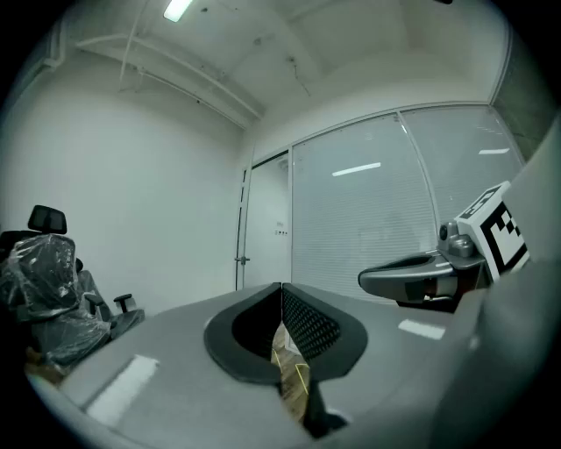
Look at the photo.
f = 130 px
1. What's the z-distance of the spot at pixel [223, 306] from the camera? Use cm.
The camera is 7 centimeters from the spot at pixel [223, 306].
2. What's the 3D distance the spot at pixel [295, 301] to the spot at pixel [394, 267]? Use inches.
Looks like 5 inches.
